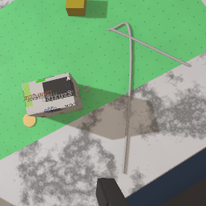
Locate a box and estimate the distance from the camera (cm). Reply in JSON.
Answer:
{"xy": [52, 96], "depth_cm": 30.8}

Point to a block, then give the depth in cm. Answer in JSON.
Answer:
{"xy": [76, 3], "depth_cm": 38.6}

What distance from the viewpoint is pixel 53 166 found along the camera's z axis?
393 millimetres

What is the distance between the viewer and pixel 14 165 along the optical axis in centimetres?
39.4

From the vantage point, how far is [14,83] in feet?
1.33

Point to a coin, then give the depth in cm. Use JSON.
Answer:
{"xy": [29, 120], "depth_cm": 39.8}

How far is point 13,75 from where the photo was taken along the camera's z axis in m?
0.41
